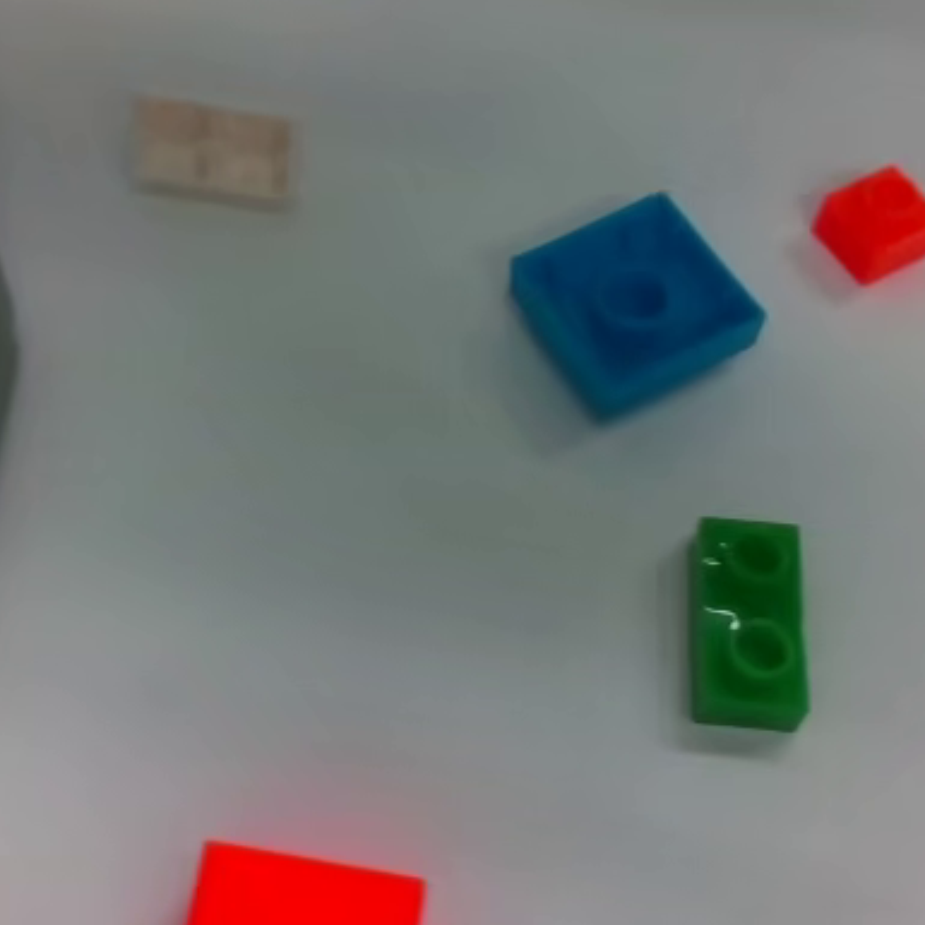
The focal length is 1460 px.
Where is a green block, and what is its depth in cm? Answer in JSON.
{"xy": [750, 635], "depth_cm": 22.3}
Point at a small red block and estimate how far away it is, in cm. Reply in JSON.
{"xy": [878, 222], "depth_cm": 26.2}
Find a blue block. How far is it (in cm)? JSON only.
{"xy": [633, 303], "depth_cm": 25.5}
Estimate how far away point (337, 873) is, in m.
0.20
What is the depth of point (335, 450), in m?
0.25
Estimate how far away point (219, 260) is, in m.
0.27
